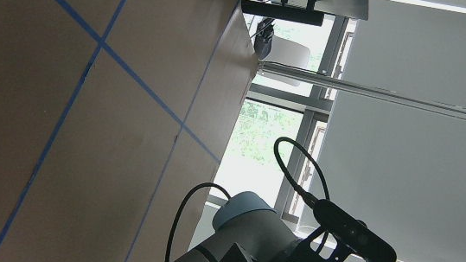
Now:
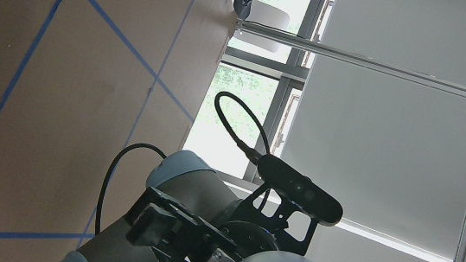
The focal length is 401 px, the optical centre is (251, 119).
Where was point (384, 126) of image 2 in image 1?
[413, 155]
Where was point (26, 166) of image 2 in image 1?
[61, 222]
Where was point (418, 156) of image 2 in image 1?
[452, 185]
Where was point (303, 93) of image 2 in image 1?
[329, 127]
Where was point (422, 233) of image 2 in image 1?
out of view
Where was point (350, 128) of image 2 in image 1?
[378, 159]
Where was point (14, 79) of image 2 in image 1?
[49, 142]
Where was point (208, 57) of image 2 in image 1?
[232, 99]
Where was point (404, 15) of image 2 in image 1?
[425, 43]
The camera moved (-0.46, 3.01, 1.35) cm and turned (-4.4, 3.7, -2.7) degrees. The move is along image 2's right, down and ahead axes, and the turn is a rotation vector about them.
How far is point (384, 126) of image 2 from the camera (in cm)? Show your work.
Match in image 1: (413, 155)
Lens distortion: small
With the camera's turn undone = (413, 155) rotated by (4.4, -3.7, 2.7) degrees = (382, 130)
Shift in y = 130 - 126 = 4 px, too small to triangulate
Depth by eye ≈ 243.0 cm
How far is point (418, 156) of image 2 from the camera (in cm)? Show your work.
Match in image 1: (452, 185)
Lens distortion: small
With the camera's turn undone = (452, 185) rotated by (4.4, -3.7, 2.7) degrees = (416, 161)
Shift in y = 161 - 156 = 5 px, too small to triangulate
Depth by eye ≈ 237.0 cm
